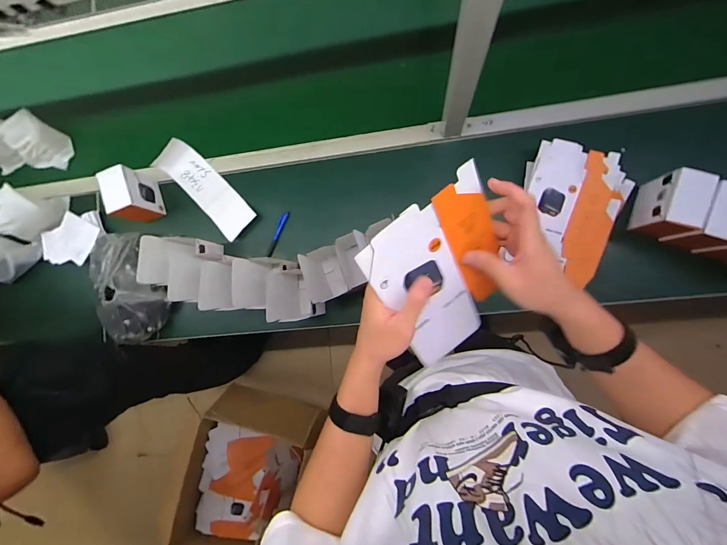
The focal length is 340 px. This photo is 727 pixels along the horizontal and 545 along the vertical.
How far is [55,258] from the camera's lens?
86.8 cm

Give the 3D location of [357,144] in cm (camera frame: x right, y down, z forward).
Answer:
(-1.5, -30.6, 81.5)

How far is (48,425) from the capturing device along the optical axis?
1.455 metres

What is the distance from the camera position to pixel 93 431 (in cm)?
156.3

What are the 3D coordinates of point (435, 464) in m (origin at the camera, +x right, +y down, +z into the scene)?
(0.071, 0.188, 0.335)

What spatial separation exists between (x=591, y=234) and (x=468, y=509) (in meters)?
0.585

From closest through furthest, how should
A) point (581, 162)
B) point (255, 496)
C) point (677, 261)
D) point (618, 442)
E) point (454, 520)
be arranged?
point (454, 520) < point (618, 442) < point (581, 162) < point (677, 261) < point (255, 496)

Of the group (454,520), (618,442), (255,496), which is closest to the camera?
(454,520)

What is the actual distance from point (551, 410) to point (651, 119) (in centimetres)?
87.6

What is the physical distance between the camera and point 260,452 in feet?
4.261

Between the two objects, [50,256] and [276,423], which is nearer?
[50,256]

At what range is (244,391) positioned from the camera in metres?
1.266

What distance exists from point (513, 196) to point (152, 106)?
108.3cm

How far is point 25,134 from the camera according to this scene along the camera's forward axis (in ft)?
2.650

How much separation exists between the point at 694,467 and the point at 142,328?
944mm

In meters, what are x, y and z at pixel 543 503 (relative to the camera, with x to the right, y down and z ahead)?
(0.140, 0.180, 0.266)

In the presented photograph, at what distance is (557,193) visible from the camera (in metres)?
0.688

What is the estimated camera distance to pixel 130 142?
3.392 feet

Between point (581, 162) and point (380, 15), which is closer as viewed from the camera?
point (581, 162)

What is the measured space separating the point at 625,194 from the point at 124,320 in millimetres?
1113

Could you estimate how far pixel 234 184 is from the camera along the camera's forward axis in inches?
32.79

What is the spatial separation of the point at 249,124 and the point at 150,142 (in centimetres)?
30.5

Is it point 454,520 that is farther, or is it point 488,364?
point 488,364
